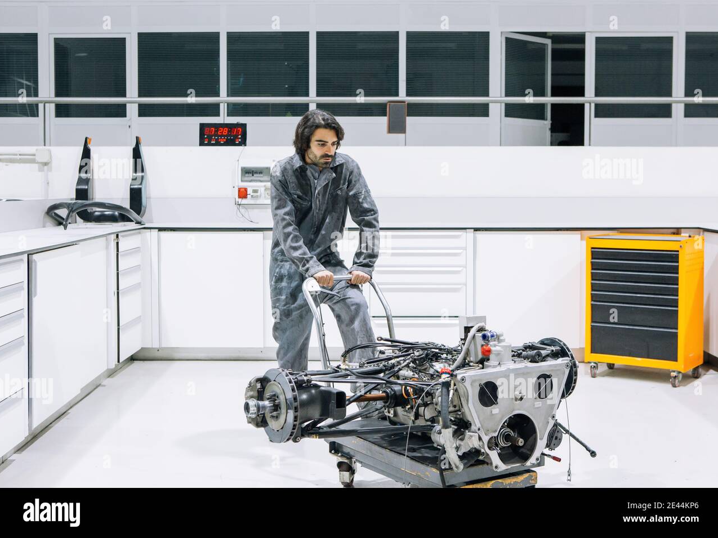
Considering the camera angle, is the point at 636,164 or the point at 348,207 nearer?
the point at 348,207

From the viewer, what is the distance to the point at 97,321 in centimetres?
374

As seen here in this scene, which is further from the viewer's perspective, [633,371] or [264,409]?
[633,371]

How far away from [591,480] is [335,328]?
220 centimetres

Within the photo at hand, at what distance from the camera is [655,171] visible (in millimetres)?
4687

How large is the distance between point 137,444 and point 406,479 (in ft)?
4.23

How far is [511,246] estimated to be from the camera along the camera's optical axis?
4.46 meters

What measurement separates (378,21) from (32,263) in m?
5.84

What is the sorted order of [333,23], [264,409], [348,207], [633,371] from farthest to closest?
[333,23] → [633,371] → [348,207] → [264,409]

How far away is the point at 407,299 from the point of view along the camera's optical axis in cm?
451

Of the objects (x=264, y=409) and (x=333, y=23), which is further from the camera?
(x=333, y=23)

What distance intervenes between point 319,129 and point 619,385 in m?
2.36

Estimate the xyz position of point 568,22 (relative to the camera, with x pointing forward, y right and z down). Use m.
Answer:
(8.07, 2.17, -2.56)

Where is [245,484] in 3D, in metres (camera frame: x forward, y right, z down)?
(2.54, -0.37, 0.70)

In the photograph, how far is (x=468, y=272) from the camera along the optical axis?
447cm

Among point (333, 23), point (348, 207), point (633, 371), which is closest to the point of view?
point (348, 207)

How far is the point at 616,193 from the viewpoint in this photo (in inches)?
184

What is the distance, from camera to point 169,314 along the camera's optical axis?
4581mm

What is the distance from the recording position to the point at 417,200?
4.75 m

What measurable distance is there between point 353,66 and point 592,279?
4.64 m

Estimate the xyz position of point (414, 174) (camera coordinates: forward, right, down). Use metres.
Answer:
(4.73, 0.34, -0.58)

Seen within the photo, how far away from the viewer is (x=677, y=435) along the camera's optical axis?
3.10 metres
